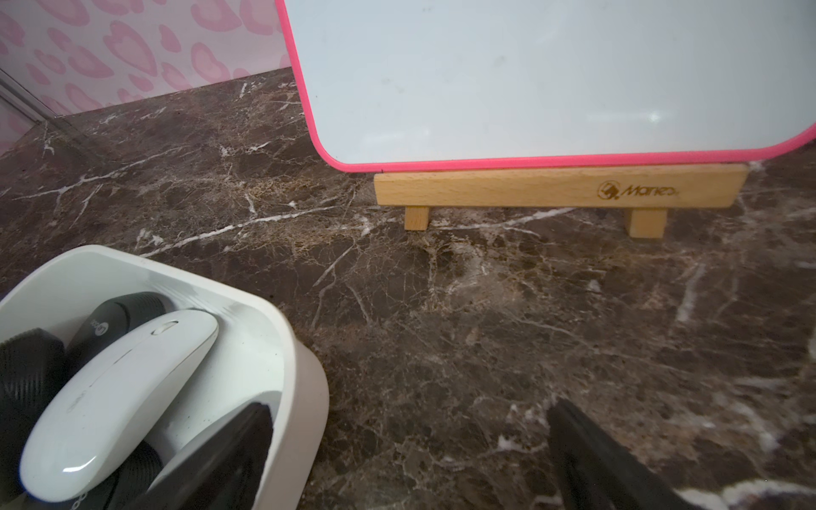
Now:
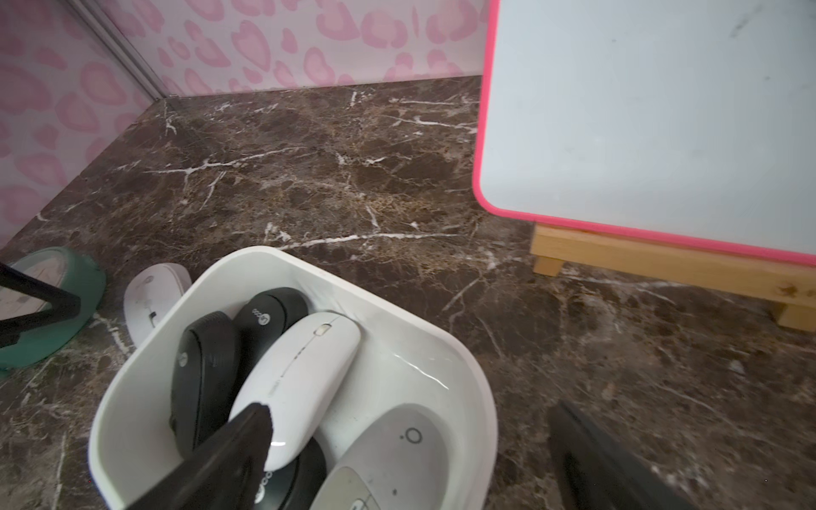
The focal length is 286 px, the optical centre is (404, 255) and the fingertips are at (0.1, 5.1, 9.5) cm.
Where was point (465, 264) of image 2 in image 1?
[340, 234]
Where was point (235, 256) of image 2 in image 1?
[55, 262]
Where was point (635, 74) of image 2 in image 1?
out of view
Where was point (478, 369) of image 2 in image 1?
[289, 337]
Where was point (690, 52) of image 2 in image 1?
out of view
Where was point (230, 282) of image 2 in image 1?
[60, 295]
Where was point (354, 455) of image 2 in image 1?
[179, 459]
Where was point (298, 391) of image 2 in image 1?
[110, 399]
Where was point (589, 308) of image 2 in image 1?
[458, 255]
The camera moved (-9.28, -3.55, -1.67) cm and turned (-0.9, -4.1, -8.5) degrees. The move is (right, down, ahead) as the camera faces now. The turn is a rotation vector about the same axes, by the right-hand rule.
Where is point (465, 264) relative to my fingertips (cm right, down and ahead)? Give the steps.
In image 1: (340, 234)
Lens distortion: small
With the camera's turn undone = (340, 234) rotated by (0.9, 4.1, 8.5) degrees = (365, 222)
Parallax in x = 365 - 465 = -100 px
Pixels from centre = 365 - 404 = -39 px
Depth = (focal length × move right - pixels from centre × move ahead) / parallax = (286 × (-9.28) - (-39) × (-1.67)) / (-100) = (-2654.08 - 65.13) / (-100) = -2719.21 / (-100) = 27.2 cm
Right of the camera = (x - centre x) × depth / focal length = (465 - 404) × 27.2 / 286 = 5.8 cm
Down from the camera = (y - centre y) × depth / focal length = (264 - 255) × 27.2 / 286 = 0.9 cm
From the fingertips = (right, down, depth) - fingertips = (5.8, 0.9, 27.2) - (0.1, 5.1, 9.5) = (5.7, -4.2, 17.7) cm
Is that point where the fingertips would close? no
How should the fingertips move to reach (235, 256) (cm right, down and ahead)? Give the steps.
In image 1: (55, 262)
Lens distortion: small
With the camera's turn undone = (55, 262) rotated by (0.9, 4.1, 8.5) degrees = (104, 211)
Parallax in x = 104 - 235 = -131 px
Pixels from centre = 104 - 404 = -300 px
Depth = (focal length × move right - pixels from centre × move ahead) / parallax = (286 × (-9.28) - (-300) × (-1.67)) / (-131) = (-2654.08 - 501) / (-131) = -3155.08 / (-131) = 24.1 cm
Right of the camera = (x - centre x) × depth / focal length = (235 - 404) × 24.1 / 286 = -14.2 cm
Down from the camera = (y - centre y) × depth / focal length = (256 - 255) × 24.1 / 286 = 0.1 cm
From the fingertips = (right, down, depth) - fingertips = (-14.2, 0.1, 24.1) - (0.1, 5.1, 9.5) = (-14.3, -5.0, 14.6) cm
Is that point where the fingertips would close? no
